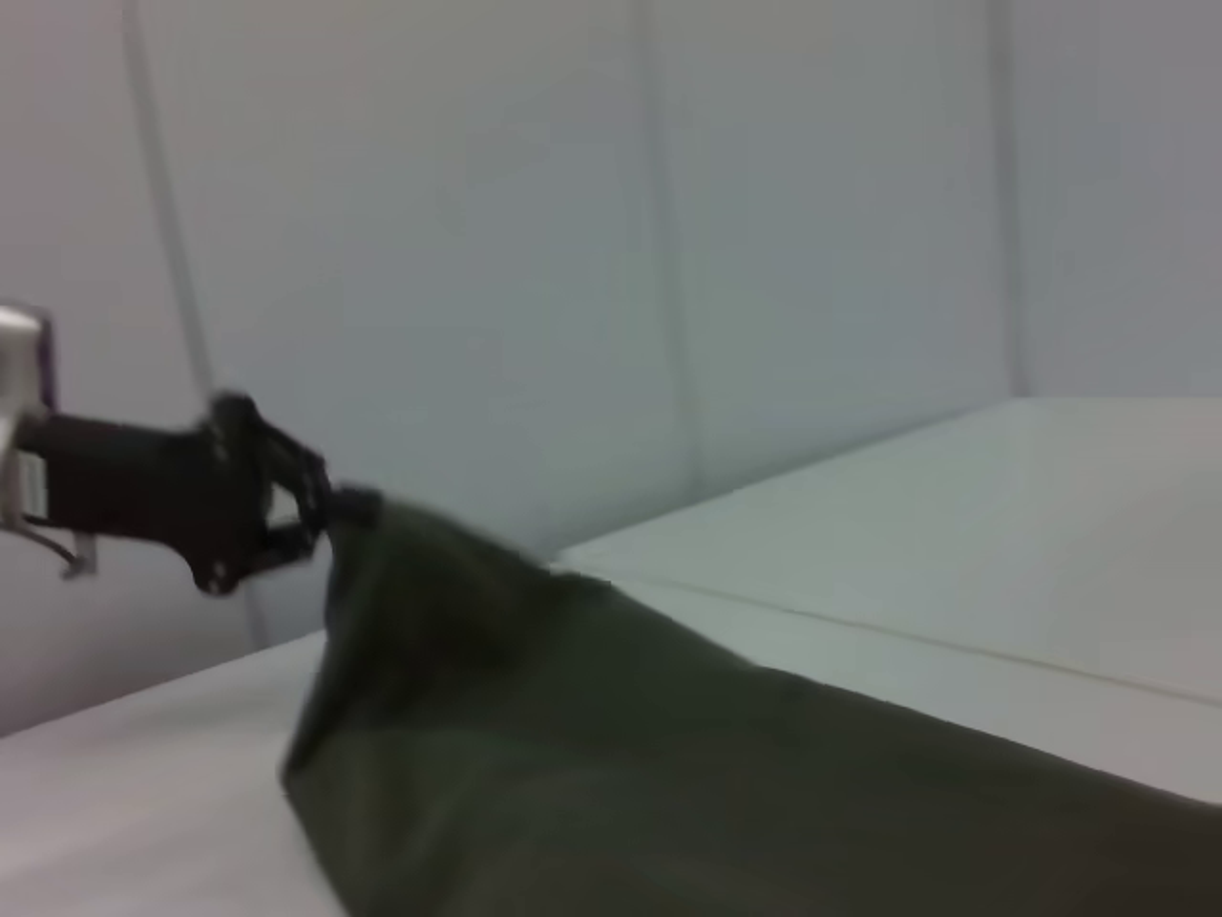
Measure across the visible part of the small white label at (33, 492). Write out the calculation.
Actual size ~ 3.1 cm
Opposite edges: (30, 454), (35, 517)
Size in the image = sqrt((35 - 30)**2 + (517 - 454)**2) = 63 px
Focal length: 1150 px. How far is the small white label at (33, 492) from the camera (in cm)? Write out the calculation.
Distance = focal length * actual size / size in the image = 1150 * 3.1 / 63 = 56.6 cm
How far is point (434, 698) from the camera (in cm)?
57.8
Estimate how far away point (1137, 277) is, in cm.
107.5
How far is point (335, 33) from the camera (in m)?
0.825
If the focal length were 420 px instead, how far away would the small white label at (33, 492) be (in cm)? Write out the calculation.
Distance = focal length * actual size / size in the image = 420 * 3.1 / 63 = 20.7 cm
